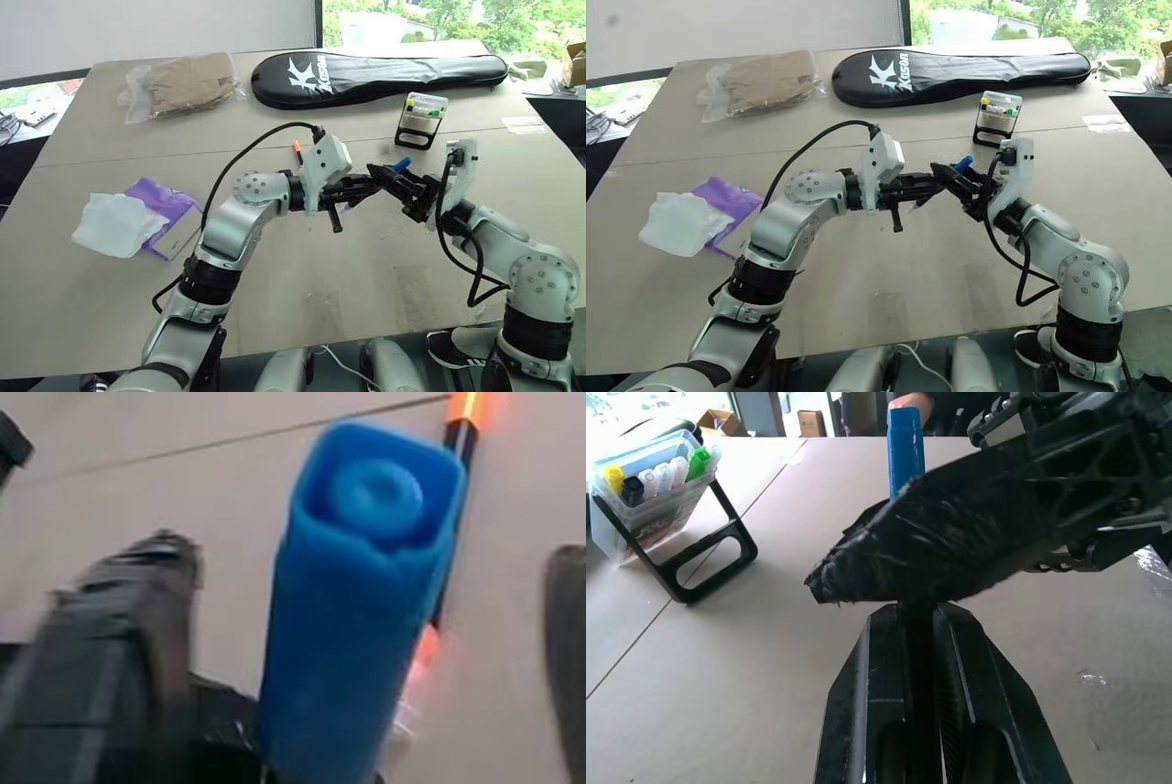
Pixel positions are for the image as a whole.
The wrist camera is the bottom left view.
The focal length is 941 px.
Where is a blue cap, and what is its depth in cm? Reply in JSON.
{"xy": [352, 595], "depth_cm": 8.9}
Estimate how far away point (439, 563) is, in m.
0.086
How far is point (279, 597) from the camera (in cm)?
9.5
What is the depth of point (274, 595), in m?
0.095
